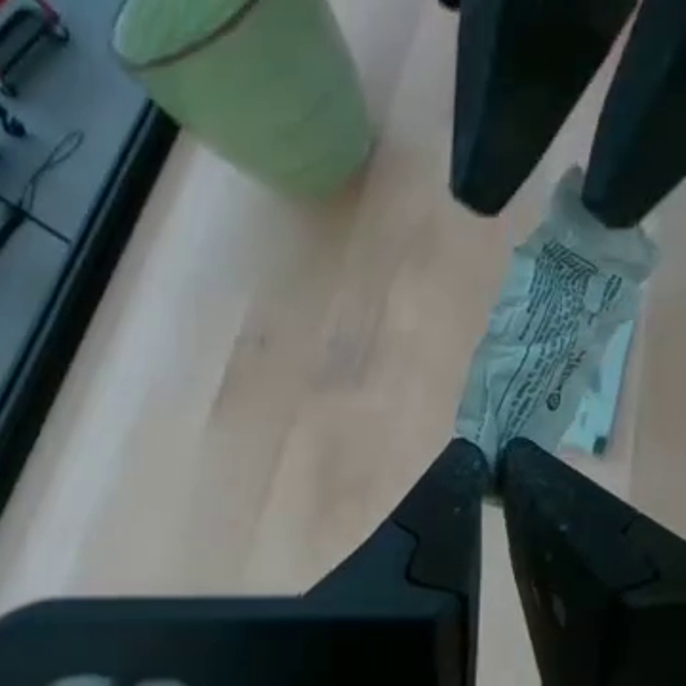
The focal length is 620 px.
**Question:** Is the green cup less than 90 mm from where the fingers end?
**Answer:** no

